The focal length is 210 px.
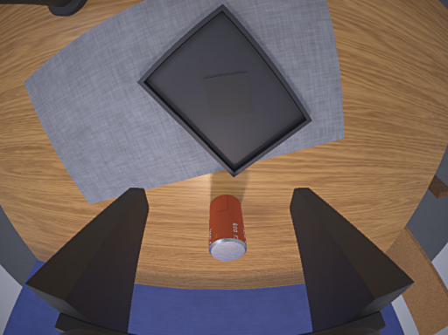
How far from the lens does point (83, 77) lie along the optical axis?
285 mm

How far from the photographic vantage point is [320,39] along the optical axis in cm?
27.0

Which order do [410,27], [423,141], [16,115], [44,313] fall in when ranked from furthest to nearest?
[44,313]
[423,141]
[16,115]
[410,27]

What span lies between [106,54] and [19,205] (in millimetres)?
596

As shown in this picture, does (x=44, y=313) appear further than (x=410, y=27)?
Yes

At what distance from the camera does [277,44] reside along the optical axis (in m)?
0.278

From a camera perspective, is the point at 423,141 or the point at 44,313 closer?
the point at 423,141

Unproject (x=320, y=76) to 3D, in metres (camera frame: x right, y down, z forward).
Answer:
(0.163, -0.154, 0.304)

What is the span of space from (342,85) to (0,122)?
0.775 meters

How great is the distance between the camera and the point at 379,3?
0.220 metres

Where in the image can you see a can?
(227, 228)

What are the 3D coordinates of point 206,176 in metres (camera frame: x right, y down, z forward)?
(-0.034, 0.018, 0.402)

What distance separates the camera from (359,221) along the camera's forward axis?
50.4 cm

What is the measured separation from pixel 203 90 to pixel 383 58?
1.143 ft

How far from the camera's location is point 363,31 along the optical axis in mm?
255

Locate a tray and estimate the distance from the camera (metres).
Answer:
(220, 57), 0.286 metres

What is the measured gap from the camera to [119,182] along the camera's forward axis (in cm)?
40.1

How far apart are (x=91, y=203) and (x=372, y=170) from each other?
67.5 cm

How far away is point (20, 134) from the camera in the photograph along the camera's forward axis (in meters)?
0.325
